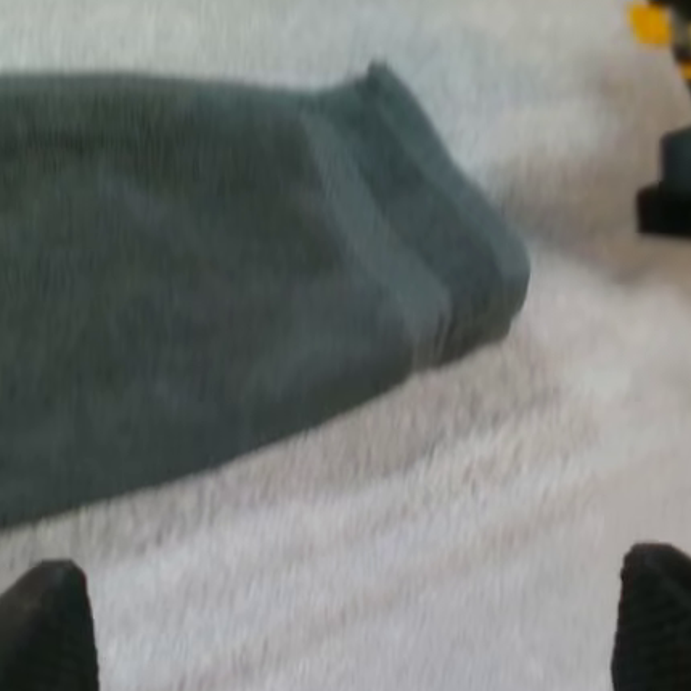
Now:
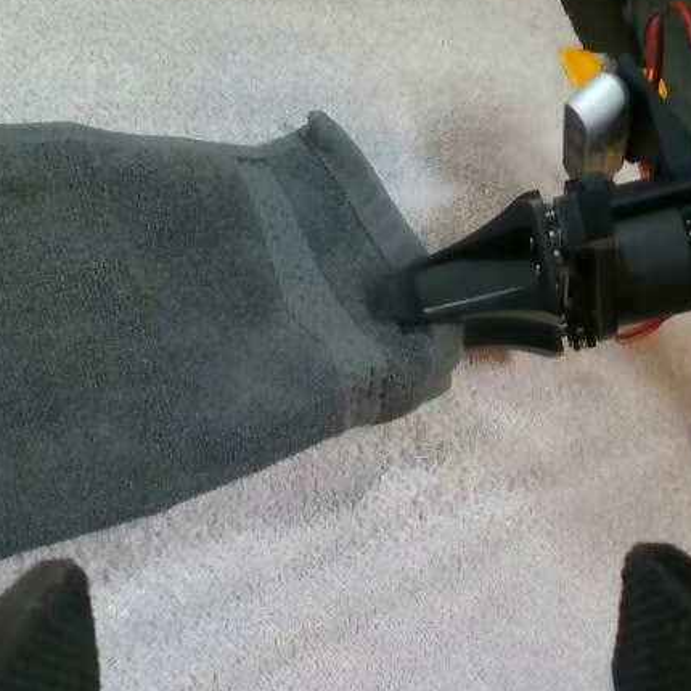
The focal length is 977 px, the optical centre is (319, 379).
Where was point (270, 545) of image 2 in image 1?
[322, 513]
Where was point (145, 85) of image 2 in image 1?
[204, 39]
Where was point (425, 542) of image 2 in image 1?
[477, 514]
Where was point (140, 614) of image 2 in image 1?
[191, 580]
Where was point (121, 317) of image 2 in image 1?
[177, 277]
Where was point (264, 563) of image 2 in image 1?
[316, 530]
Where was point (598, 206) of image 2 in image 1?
moved
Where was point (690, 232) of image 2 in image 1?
moved
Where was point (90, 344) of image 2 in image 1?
[147, 305]
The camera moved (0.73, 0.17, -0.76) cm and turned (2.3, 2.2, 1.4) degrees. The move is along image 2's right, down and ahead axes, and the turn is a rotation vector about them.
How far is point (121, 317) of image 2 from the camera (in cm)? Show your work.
Match in image 1: (177, 277)
Lens distortion: small
Corrected for the turn = (177, 277) rotated by (-2.3, -2.2, -1.4) degrees = (137, 320)
Disparity in x = 137 − 121 = 16 px
Pixels from centre = 137 − 319 = -182 px
Depth = (focal length × move right − pixels from centre × move ahead) ÷ disparity = (977 × 0.73 − (-182) × (-0.76)) ÷ 16 = (713.21 − 138.32) ÷ 16 = 574.89 ÷ 16 = 35.9 cm
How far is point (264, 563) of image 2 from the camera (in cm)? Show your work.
Match in image 1: (316, 530)
Lens distortion: small
Corrected for the turn = (316, 530) rotated by (-2.3, -2.2, -1.4) degrees = (283, 571)
Disparity in x = 283 − 264 = 19 px
Pixels from centre = 283 − 319 = -36 px
Depth = (focal length × move right − pixels from centre × move ahead) ÷ disparity = (977 × 0.73 − (-36) × (-0.76)) ÷ 19 = (713.21 − 27.36) ÷ 19 = 685.85 ÷ 19 = 36.1 cm
